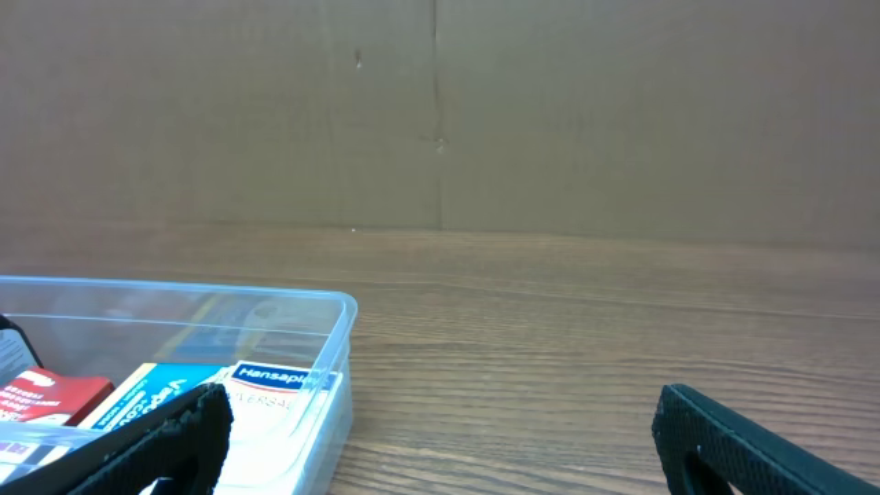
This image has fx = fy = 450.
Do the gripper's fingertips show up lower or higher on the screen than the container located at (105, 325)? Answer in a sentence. The gripper's fingertips are lower in the 2D image.
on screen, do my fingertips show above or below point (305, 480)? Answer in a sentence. The fingertips appear above point (305, 480) in the photo.
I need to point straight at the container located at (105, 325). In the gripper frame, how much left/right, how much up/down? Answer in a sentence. Aligning the claw with the container located at (105, 325) in gripper coordinates takes 26.5 centimetres to the left and 13.2 centimetres down.
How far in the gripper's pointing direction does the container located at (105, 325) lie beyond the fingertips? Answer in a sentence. The axial distance from the jaws to the container located at (105, 325) is 22.0 centimetres.
